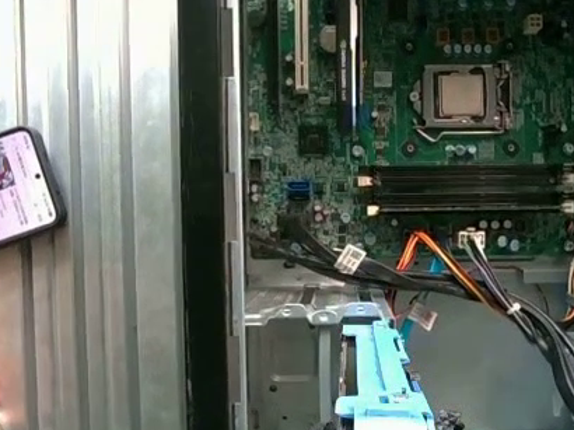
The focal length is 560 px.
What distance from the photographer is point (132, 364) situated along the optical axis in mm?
439

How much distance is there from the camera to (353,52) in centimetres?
33.7

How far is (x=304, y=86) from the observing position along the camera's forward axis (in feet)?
1.301

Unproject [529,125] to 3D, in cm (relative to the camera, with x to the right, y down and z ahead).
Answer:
(18.0, -6.7, 39.4)

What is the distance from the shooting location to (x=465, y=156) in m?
0.398

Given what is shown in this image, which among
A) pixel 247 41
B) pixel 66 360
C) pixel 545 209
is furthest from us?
pixel 66 360

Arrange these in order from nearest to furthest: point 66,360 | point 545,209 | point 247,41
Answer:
point 545,209 → point 247,41 → point 66,360

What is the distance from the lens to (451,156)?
0.399 meters

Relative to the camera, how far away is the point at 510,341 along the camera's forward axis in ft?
1.360

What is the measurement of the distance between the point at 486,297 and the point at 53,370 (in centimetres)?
33.1

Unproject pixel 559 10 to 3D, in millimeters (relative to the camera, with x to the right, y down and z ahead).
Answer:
(201, -151, 391)

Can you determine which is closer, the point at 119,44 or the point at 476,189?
the point at 476,189

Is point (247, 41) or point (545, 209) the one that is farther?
point (247, 41)

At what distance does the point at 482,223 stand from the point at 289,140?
153 mm

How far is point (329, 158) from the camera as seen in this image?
1.337ft

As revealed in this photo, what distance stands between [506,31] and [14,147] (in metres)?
0.374

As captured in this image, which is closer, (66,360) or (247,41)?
(247,41)

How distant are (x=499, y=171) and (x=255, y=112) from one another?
0.600 feet

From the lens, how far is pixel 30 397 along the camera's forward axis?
1.466ft

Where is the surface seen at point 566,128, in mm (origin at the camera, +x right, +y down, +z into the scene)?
(202, -63, 382)

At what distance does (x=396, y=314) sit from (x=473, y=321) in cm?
9.3

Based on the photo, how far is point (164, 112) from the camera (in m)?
0.436

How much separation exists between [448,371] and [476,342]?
32 millimetres
